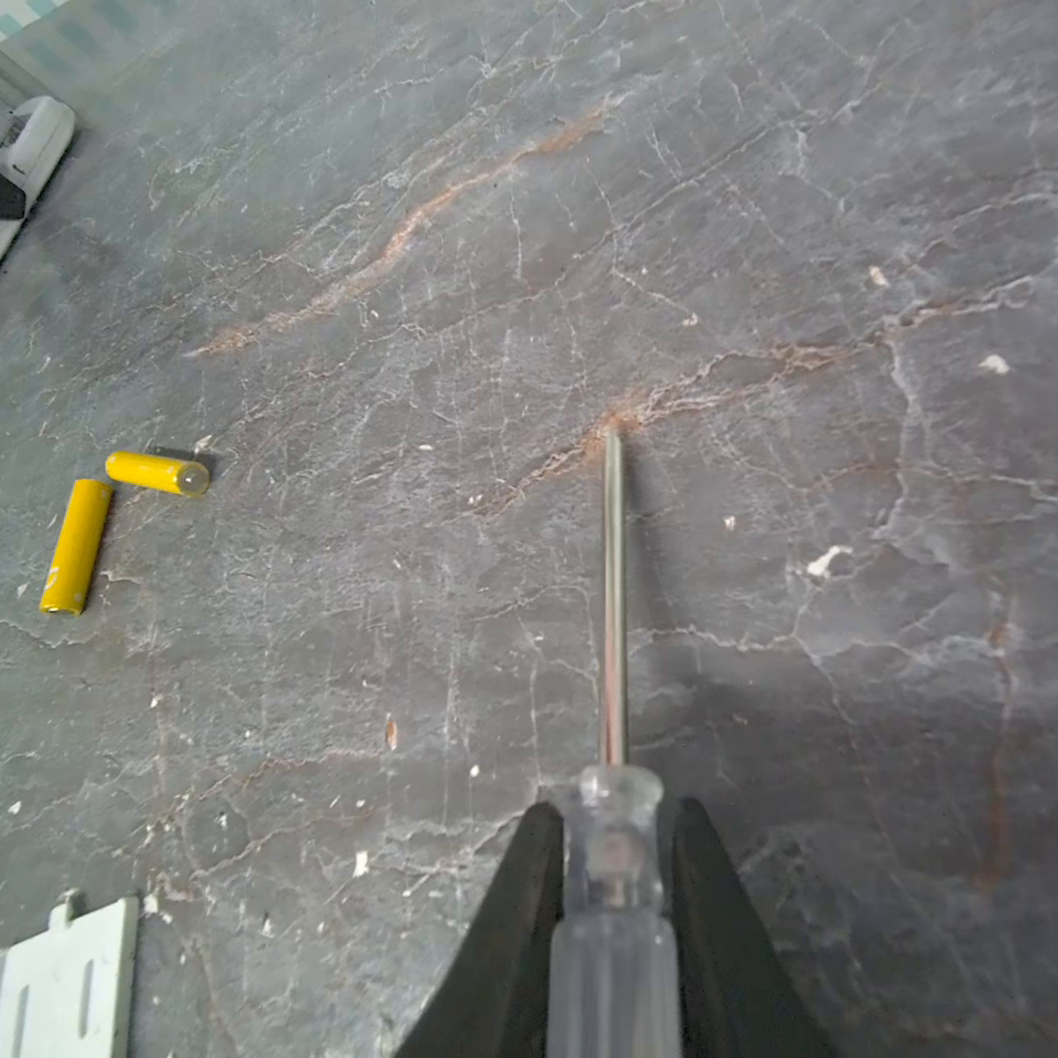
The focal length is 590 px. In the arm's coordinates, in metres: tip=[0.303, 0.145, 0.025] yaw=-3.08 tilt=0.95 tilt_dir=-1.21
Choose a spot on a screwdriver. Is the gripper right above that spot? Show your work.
Screwdriver: pixel (612, 942)
Going straight down, the gripper lands at: (645, 837)
Offset right in the image ≈ 0.007 m, ignoring height (the point only appears left of the landing spot because of the viewpoint)
Offset up in the image ≈ -0.009 m
Image right, in the arm's axes = (cos(yaw), sin(yaw)) = (cos(-3.08), sin(-3.08)) = (-0.998, -0.062)
Image up, in the arm's axes = (-sin(yaw), cos(yaw)) = (0.062, -0.998)
Move = offset right × image right + offset up × image up = 0.007 × (-0.998, -0.062) + (-0.009) × (0.062, -0.998) = (-0.008, 0.009) m
Target = tip + move = (0.303, 0.145) + (-0.008, 0.009) = (0.295, 0.154) m
Distance to move = √((-0.008)² + 0.009²) = 0.012 m
Lined up (within 0.02 m)? 0.012 < 0.02, so yes
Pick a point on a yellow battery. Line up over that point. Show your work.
Yellow battery: pixel (89, 501)
Going straight down, the gripper lands at: (645, 837)
Offset right in the image ≈ -0.194 m
Offset up in the image ≈ 0.092 m
Image right, in the arm's axes = (cos(yaw), sin(yaw)) = (cos(-3.08), sin(-3.08)) = (-0.998, -0.062)
Image up, in the arm's axes = (-sin(yaw), cos(yaw)) = (0.062, -0.998)
Move = offset right × image right + offset up × image up = -0.194 × (-0.998, -0.062) + 0.092 × (0.062, -0.998) = (0.199, -0.080) m
Target = tip + move = (0.303, 0.145) + (0.199, -0.080) = (0.502, 0.065) m
Distance to move = √(0.199² + (-0.080)²) = 0.214 m
Lined up to begin with (within 0.02 m)? 0.214 ≥ 0.02, so no
